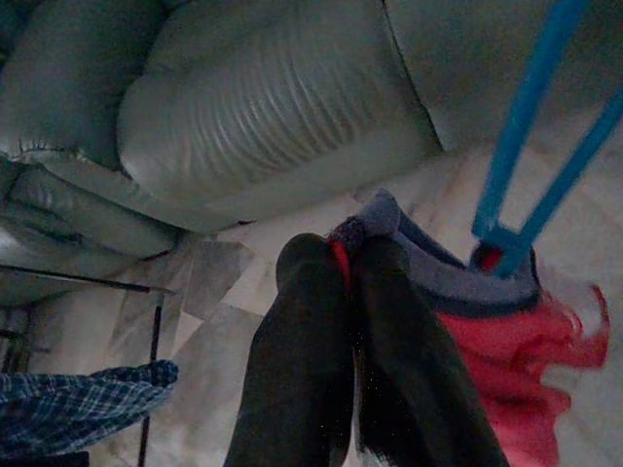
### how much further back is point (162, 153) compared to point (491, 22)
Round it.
8 inches

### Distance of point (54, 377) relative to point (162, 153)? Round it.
15 inches

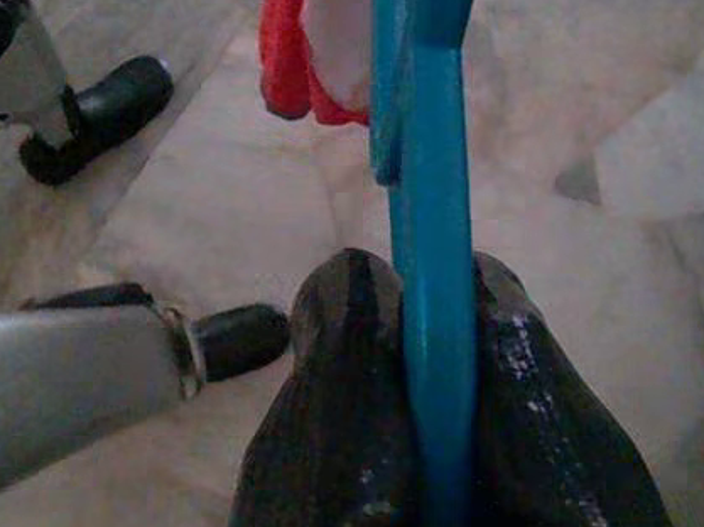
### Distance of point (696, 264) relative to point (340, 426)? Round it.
27 inches

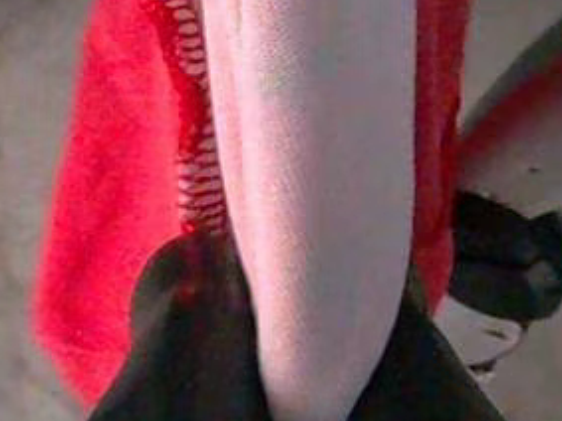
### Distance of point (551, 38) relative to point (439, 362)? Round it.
11 inches

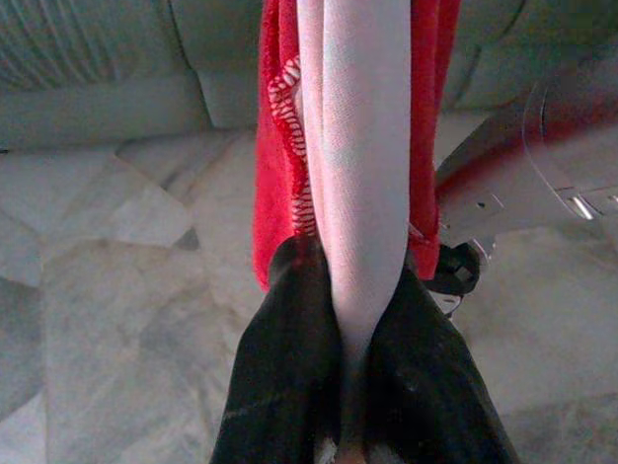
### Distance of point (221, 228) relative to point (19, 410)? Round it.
17 inches

